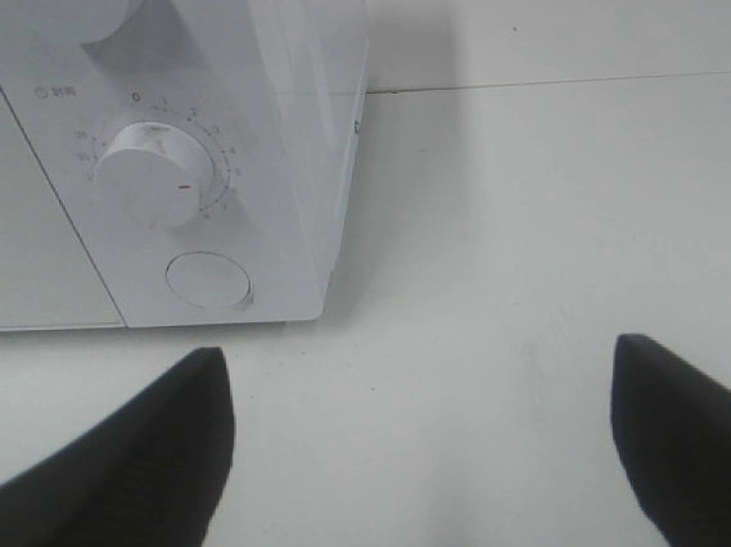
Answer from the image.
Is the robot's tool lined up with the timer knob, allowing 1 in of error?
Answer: Nope
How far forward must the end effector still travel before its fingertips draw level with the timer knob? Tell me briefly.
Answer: Roughly 4.7 in ahead of the tips.
